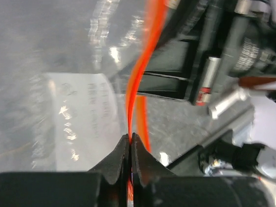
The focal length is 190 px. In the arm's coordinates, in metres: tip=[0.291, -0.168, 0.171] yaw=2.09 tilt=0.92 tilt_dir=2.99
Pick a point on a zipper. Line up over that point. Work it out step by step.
Zipper: pixel (142, 75)
Spot straight below the gripper: (59, 109)
Gap right in the picture ≈ 0.040 m
Gap up in the picture ≈ 0.048 m
Picture right, in the arm's axes = (cos(yaw), sin(yaw)) = (cos(2.09), sin(2.09)) = (-0.496, 0.868)
Picture up, in the arm's axes = (-sin(yaw), cos(yaw)) = (-0.868, -0.496)
Move = gap right × picture right + gap up × picture up = 0.040 × (-0.496, 0.868) + 0.048 × (-0.868, -0.496) = (-0.062, 0.011) m
Goal = tip + move = (0.291, -0.168) + (-0.062, 0.011) = (0.229, -0.157) m
Length of the move = √((-0.062)² + 0.011²) = 0.063 m
Already lined up (within 0.02 m)? 0.063 ≥ 0.02, so no
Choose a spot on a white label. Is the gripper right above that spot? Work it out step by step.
White label: pixel (83, 119)
Spot straight below the gripper: (59, 109)
Gap right in the picture ≈ 0.035 m
Gap up in the picture ≈ -0.019 m
Picture right, in the arm's axes = (cos(yaw), sin(yaw)) = (cos(2.09), sin(2.09)) = (-0.496, 0.868)
Picture up, in the arm's axes = (-sin(yaw), cos(yaw)) = (-0.868, -0.496)
Move = gap right × picture right + gap up × picture up = 0.035 × (-0.496, 0.868) + (-0.019) × (-0.868, -0.496) = (-0.001, 0.040) m
Goal = tip + move = (0.291, -0.168) + (-0.001, 0.040) = (0.290, -0.128) m
Length of the move = √((-0.001)² + 0.040²) = 0.040 m
Lined up (within 0.02 m)? 0.040 ≥ 0.02, so no
